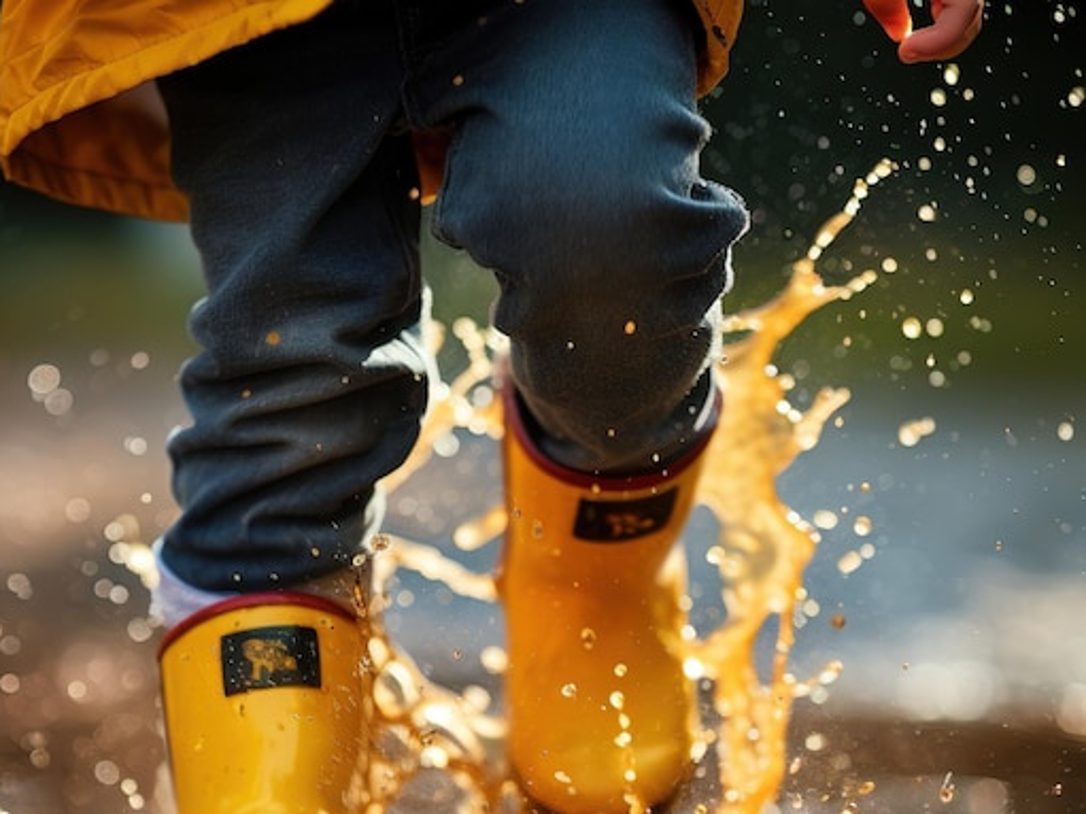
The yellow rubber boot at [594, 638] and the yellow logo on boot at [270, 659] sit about 168 mm from each other.
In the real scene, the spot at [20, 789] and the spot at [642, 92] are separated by 611 mm, point to point.
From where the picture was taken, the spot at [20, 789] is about 1586 mm away.
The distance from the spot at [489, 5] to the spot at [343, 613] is 232 mm.
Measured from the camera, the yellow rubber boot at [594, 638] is 1285 mm away.
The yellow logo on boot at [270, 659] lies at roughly 1174 mm from the camera.
